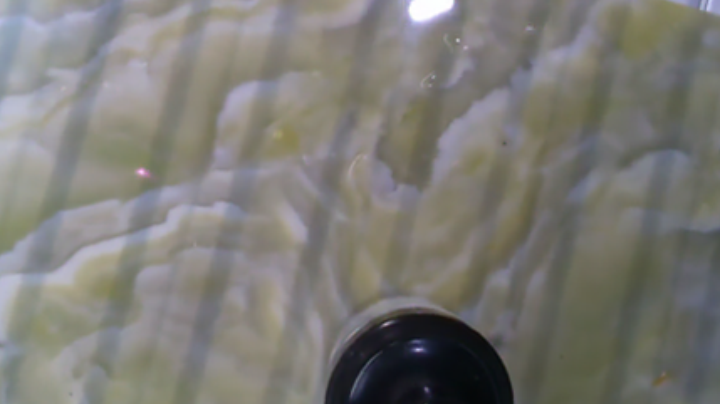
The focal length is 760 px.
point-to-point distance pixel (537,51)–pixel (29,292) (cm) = 26.8
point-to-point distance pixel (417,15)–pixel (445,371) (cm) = 20.5
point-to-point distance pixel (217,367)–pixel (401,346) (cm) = 15.8
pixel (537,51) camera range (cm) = 37.4
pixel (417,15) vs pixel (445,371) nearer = pixel (445,371)
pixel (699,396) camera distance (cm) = 36.6
